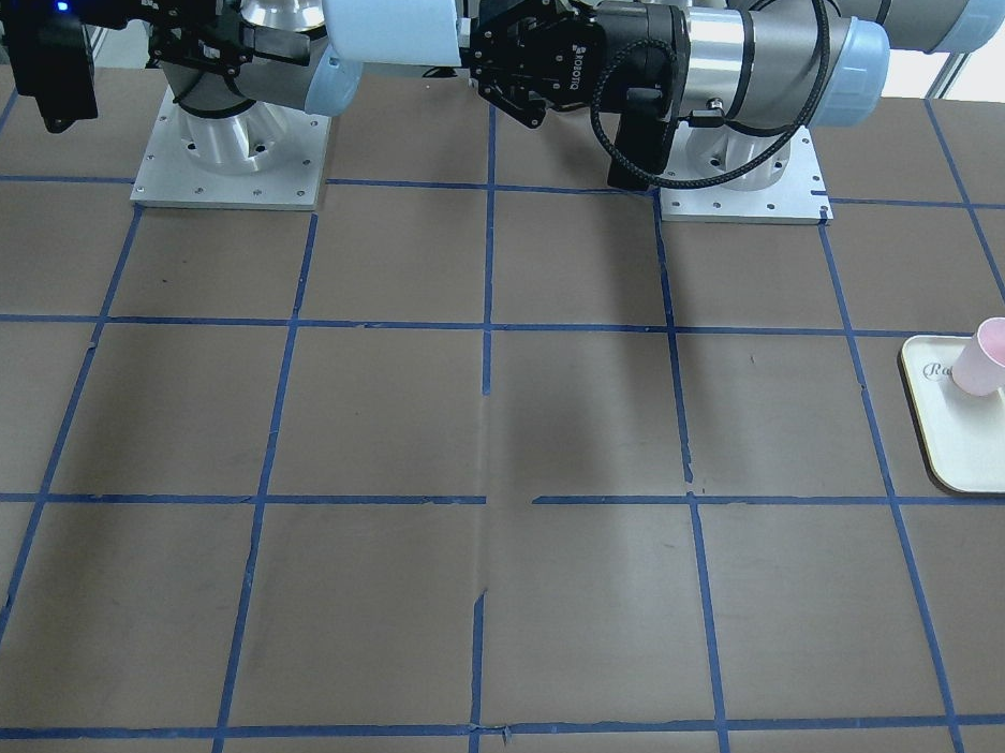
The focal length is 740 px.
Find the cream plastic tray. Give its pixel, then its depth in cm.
(996, 442), 91.4 cm
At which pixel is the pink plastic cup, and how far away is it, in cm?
(1000, 348), 93.6 cm
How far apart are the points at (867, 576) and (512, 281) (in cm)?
56.4
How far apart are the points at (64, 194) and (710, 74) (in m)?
0.95
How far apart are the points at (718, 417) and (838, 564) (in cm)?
21.5
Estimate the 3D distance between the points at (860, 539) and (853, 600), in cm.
7.4
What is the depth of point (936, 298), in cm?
102.8
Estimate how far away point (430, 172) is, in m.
1.10
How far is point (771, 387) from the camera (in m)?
0.94
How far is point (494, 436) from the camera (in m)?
0.90
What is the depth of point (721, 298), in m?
1.01
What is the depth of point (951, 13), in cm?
58.6
